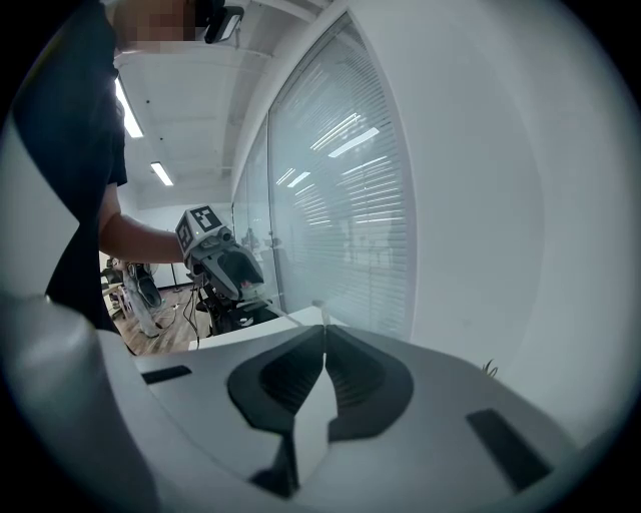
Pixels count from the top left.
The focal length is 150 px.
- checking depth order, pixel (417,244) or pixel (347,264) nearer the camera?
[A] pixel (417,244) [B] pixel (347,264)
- [A] pixel (417,244)
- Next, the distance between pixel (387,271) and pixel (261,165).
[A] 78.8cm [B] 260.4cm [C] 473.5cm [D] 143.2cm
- [D] 143.2cm
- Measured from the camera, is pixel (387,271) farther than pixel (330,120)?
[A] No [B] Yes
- [A] No
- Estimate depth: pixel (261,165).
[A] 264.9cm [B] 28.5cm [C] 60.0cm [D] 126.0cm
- [D] 126.0cm
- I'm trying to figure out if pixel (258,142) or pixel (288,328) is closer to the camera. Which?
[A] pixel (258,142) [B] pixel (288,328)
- [B] pixel (288,328)
